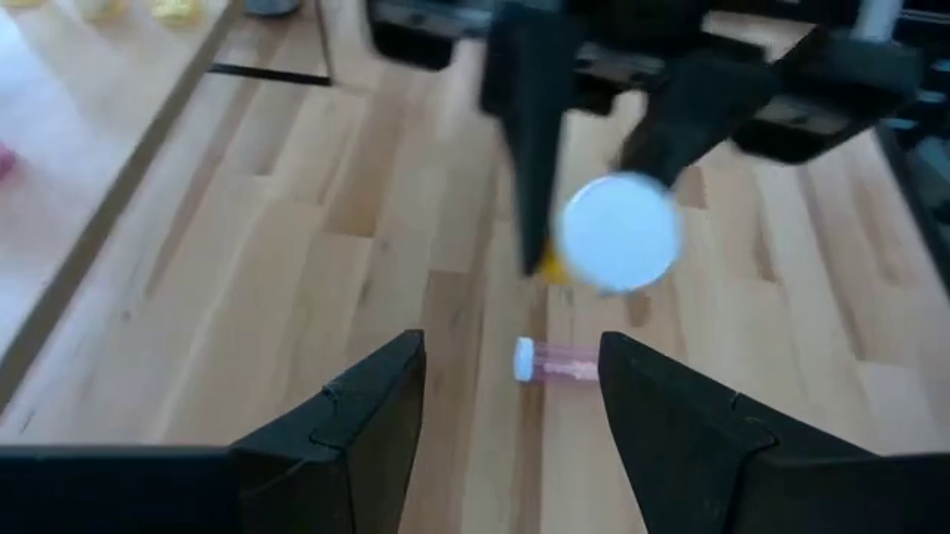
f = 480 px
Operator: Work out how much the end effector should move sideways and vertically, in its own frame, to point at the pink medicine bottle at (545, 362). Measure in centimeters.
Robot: 3.4 cm right; 11.0 cm down
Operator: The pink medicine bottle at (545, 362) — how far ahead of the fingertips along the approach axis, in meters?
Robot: 0.182 m
